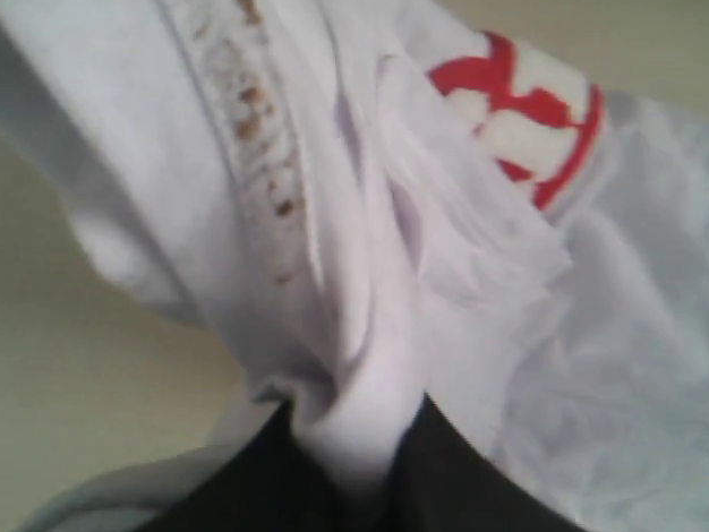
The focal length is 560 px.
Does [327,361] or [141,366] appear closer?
[327,361]

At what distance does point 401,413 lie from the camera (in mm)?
89

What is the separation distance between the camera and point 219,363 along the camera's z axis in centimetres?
29.7

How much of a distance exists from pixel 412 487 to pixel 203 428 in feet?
0.848

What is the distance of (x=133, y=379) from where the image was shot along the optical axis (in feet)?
0.995

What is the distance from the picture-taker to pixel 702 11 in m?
0.236

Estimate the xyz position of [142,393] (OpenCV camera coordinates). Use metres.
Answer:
(-0.114, 0.068, 0.304)

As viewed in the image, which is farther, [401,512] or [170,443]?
[170,443]

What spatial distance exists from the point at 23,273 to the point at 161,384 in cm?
9.3

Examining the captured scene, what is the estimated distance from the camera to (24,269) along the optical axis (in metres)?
0.296

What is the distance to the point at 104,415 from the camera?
309mm

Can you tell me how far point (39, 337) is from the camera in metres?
0.303

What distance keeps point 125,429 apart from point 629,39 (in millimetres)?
316

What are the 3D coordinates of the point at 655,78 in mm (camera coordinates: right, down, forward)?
(132, -83, 244)

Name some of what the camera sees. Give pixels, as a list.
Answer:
- white T-shirt (369,277)

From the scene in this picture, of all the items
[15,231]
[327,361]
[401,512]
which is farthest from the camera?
[15,231]

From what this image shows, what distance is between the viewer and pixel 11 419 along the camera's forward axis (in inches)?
12.41

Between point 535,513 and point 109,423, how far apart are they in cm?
29.5
